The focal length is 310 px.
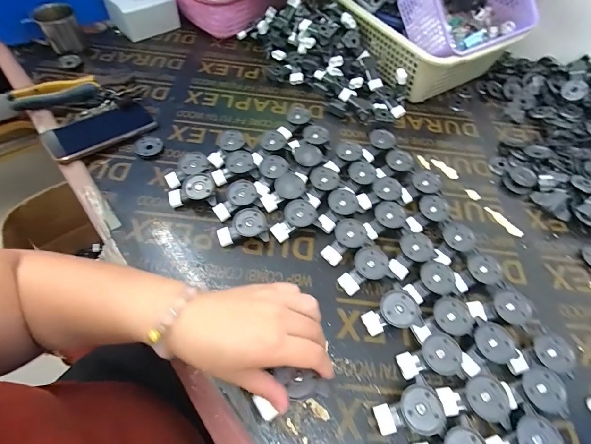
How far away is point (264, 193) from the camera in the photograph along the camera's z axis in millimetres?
472

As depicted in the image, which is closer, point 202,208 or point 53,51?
point 202,208

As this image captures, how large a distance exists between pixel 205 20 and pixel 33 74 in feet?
1.125

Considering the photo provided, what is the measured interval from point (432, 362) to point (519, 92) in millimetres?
603

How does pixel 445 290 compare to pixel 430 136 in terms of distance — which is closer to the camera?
pixel 445 290

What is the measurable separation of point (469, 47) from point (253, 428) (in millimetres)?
654

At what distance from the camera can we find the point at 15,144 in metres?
1.040

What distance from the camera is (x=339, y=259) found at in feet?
1.401

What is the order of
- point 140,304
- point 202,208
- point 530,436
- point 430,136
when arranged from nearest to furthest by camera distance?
point 140,304, point 530,436, point 202,208, point 430,136

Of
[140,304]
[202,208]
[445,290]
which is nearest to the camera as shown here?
[140,304]

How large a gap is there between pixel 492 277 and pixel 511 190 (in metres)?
0.198

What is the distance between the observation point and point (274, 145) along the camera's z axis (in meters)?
0.505

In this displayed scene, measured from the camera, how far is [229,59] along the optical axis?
66.3 cm

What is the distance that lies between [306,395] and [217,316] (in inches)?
4.73

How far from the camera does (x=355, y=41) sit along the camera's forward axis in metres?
0.612

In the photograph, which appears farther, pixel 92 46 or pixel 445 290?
pixel 92 46

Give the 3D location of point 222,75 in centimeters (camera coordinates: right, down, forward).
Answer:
(-14.7, -29.3, 63.0)

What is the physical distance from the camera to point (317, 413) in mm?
336

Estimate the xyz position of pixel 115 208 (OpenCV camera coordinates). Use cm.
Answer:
(-25.8, -1.9, 45.1)

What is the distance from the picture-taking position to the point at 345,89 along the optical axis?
58.5cm

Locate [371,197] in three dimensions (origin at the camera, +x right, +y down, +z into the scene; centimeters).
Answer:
(11.7, -3.8, 48.0)

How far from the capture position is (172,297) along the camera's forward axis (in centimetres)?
26.8

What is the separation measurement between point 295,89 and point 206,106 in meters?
0.179
